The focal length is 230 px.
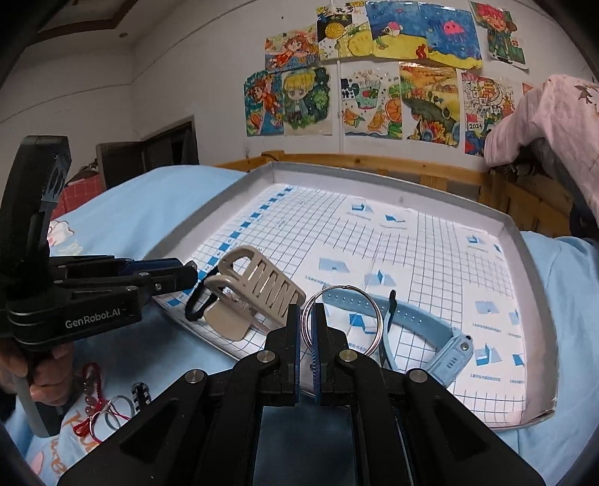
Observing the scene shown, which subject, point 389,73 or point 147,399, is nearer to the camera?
point 147,399

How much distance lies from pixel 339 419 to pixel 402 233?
0.611 ft

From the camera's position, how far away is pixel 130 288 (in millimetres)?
97

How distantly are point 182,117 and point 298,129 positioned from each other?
96.8 cm

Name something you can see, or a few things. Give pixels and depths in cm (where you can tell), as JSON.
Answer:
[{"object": "blue watch strap", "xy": [419, 329], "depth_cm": 12.9}, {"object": "large thin ring", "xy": [343, 318]}]

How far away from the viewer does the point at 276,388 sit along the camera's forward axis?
0.219 feet

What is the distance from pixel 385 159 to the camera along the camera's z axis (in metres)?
0.857

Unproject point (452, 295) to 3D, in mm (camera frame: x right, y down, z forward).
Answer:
(124, 35, 159)

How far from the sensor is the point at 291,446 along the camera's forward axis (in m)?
0.090

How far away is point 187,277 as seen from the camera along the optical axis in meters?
0.142

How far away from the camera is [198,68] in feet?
3.420

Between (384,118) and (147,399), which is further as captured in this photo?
(384,118)

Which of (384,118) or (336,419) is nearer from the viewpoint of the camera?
(336,419)

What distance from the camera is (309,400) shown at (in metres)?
0.114

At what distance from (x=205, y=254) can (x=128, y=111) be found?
2.604 m

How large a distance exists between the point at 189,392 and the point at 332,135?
3.509 feet

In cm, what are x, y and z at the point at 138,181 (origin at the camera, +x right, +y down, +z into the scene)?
(-32.4, -14.1, 35.8)

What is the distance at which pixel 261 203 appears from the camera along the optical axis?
0.283 metres
